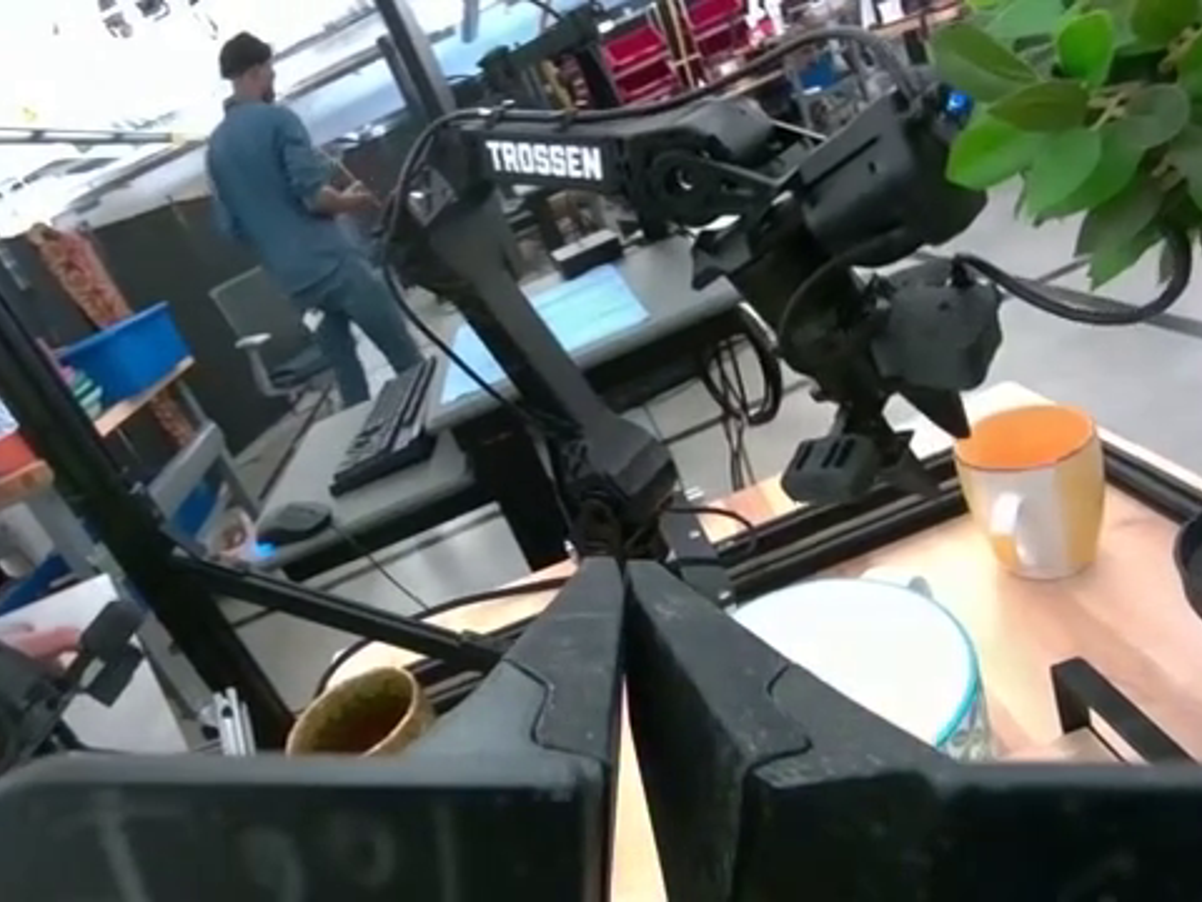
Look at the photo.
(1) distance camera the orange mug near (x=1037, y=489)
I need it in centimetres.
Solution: about 54.8 cm
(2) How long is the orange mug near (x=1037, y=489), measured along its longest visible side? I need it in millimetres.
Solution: about 132 mm
